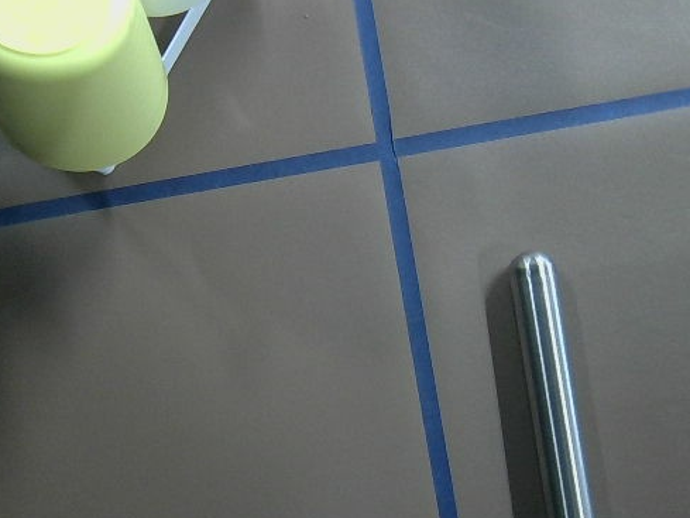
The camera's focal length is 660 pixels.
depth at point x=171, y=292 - 355 millimetres.
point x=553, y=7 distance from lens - 361 millimetres.
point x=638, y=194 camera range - 356 millimetres.
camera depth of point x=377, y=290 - 354 millimetres.
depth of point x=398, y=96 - 359 millimetres.
